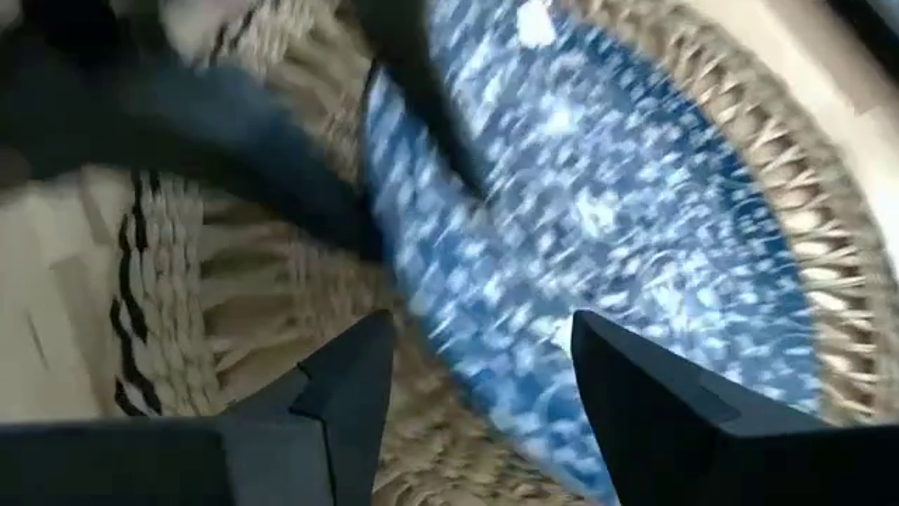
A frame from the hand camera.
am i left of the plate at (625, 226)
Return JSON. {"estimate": true}
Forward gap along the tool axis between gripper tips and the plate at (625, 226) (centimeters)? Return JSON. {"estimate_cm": 11.4}
